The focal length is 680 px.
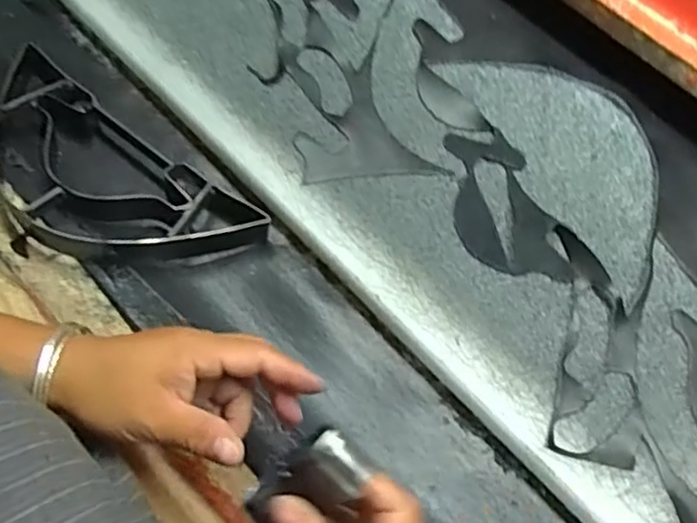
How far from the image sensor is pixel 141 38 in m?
0.59

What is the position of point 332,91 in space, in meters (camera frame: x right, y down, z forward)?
(-0.014, -0.146, 0.583)

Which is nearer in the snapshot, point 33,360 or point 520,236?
point 33,360

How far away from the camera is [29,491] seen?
26.7cm

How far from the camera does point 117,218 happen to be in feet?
1.79

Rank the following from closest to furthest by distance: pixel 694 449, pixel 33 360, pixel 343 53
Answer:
pixel 33 360
pixel 694 449
pixel 343 53

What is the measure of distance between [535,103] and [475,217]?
12.6 cm

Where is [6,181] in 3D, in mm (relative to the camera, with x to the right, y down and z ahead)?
(-277, -65, 550)

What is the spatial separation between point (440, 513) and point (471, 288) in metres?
0.17

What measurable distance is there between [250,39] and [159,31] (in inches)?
3.08

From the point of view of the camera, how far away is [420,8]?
2.026 ft

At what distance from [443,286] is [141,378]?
241mm

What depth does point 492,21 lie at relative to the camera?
618 mm

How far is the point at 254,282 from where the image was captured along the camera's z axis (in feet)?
1.79

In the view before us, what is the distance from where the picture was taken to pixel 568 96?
592 millimetres

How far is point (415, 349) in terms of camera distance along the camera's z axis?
505 mm

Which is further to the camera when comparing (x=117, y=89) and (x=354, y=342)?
(x=117, y=89)

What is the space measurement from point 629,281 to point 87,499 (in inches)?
16.35

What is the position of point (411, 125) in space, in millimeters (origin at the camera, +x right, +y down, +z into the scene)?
(53, -115, 575)

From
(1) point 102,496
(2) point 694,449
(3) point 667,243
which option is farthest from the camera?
(3) point 667,243

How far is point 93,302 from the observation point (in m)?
0.52

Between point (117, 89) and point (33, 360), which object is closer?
point (33, 360)

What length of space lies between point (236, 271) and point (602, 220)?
297mm
